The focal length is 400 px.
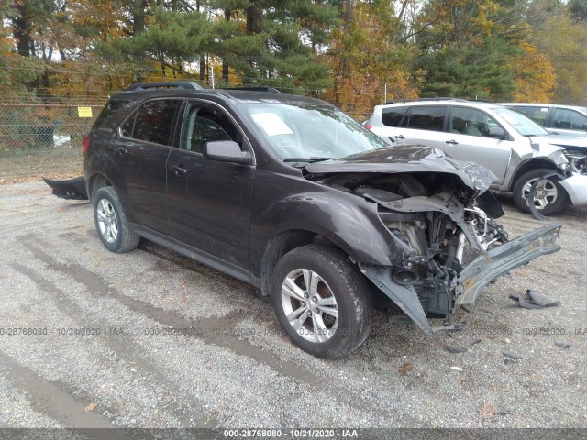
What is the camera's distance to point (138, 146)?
414 centimetres

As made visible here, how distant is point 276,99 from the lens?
386 centimetres

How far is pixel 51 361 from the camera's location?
9.24 feet

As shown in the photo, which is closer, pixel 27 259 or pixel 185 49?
pixel 27 259

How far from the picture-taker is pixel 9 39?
520 inches

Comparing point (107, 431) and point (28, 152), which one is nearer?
point (107, 431)

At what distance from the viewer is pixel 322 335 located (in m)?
2.80

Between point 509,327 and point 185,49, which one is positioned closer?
point 509,327

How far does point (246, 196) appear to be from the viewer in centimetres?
313

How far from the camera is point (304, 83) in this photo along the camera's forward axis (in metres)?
15.2

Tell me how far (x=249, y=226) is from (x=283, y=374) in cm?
112

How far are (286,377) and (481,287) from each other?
56.3 inches

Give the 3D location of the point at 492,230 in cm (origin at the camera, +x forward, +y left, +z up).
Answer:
(354, -176, -9)

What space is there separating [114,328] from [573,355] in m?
3.50

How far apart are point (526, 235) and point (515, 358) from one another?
1054mm

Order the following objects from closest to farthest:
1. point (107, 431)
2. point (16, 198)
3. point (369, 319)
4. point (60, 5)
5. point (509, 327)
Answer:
point (107, 431), point (369, 319), point (509, 327), point (16, 198), point (60, 5)

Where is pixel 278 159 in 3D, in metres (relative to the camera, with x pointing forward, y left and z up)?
(3.03, 0.11, 0.45)

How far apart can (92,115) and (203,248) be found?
9660 mm

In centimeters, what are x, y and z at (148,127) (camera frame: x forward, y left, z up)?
(414, 150, 95)

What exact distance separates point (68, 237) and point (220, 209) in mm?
3183

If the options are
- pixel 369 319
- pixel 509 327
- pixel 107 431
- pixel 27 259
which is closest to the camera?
pixel 107 431

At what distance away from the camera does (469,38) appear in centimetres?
2544

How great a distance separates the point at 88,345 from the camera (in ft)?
9.88
